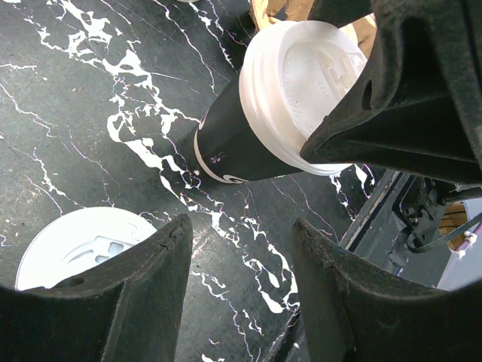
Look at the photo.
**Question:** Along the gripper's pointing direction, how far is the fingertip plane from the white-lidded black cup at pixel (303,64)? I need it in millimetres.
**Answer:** Roughly 77 millimetres ahead of the tips.

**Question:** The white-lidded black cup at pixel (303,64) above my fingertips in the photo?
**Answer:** Yes.

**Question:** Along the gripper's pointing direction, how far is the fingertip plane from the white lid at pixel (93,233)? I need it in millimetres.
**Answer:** Roughly 19 millimetres ahead of the tips.

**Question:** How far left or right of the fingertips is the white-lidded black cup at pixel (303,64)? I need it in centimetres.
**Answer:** 3 centimetres to the right to line up with the white-lidded black cup at pixel (303,64).

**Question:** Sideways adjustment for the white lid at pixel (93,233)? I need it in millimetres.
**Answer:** 88 millimetres to the left, more or less.

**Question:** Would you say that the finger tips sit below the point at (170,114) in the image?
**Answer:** Yes.

